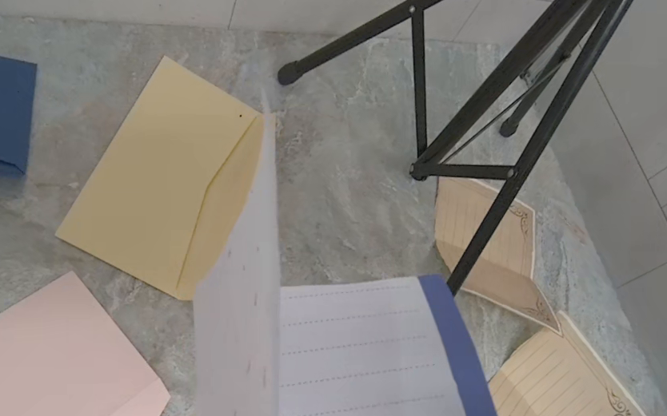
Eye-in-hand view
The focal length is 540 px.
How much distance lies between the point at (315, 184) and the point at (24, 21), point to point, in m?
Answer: 0.30
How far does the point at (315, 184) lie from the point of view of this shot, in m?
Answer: 0.56
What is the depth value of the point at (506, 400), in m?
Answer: 0.53
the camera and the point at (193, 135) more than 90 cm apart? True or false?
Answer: False.
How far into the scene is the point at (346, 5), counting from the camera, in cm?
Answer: 65
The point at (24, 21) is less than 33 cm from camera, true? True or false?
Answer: False.
